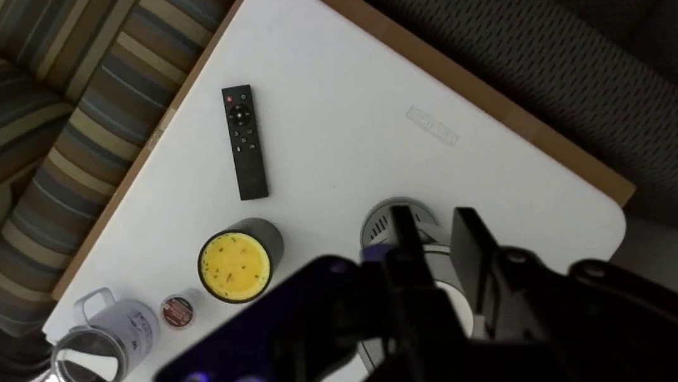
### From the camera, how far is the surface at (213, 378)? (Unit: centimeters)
8.4 cm

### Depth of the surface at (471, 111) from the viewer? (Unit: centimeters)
61.1 cm

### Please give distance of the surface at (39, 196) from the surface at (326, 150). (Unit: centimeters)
44.8 cm

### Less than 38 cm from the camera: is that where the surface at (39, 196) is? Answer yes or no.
No

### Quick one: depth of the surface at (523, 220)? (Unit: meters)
0.622 m

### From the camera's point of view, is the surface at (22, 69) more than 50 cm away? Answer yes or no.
Yes

